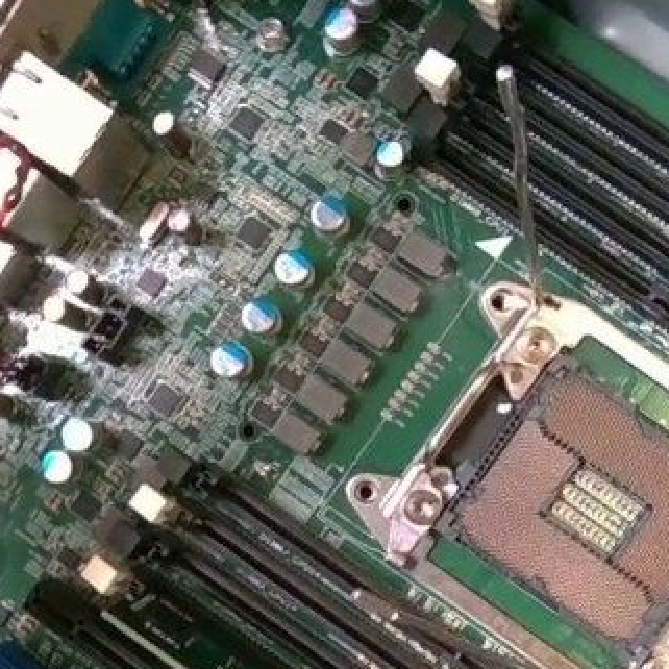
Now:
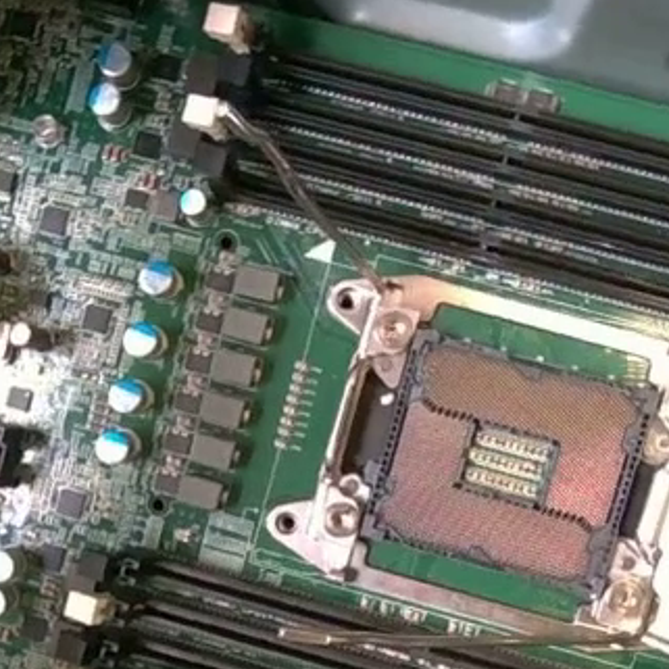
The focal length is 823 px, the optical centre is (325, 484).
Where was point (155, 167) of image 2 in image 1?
[361, 107]
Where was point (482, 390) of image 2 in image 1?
[598, 432]
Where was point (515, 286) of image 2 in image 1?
[665, 345]
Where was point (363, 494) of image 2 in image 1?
[450, 491]
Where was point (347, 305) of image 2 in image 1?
[497, 305]
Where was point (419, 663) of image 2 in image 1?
[443, 668]
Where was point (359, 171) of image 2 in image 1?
[557, 181]
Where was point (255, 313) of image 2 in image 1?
[410, 282]
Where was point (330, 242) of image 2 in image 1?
[505, 240]
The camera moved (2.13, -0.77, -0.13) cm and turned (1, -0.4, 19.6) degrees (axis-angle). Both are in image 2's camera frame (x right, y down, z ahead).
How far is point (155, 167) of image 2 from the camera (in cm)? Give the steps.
Same point in image 1: (361, 107)
Lens distortion: small
With the camera's turn undone = (361, 107) rotated by (-1, 0.4, -19.6) degrees = (241, 133)
Parallax in x = 241 - 155 = 86 px
Pixels from centre = 241 - 325 = -84 px
Depth = (focal length * move right - pixels from centre * move ahead) / parallax = (823 * 2.13 - (-84) * (-0.13)) / 86 = (1752.99 - 10.92) / 86 = 1742.07 / 86 = 20.3 cm
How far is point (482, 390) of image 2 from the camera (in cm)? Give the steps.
Same point in image 1: (598, 432)
Lens distortion: small
With the camera's turn undone = (598, 432) rotated by (-1, 0.4, -19.6) degrees = (573, 357)
Parallax in x = 573 - 482 = 91 px
Pixels from centre = 573 - 325 = 248 px
Depth = (focal length * move right - pixels from centre * move ahead) / parallax = (823 * 2.13 - 248 * (-0.13)) / 91 = (1752.99 - (-32.24)) / 91 = 1785.23 / 91 = 19.6 cm
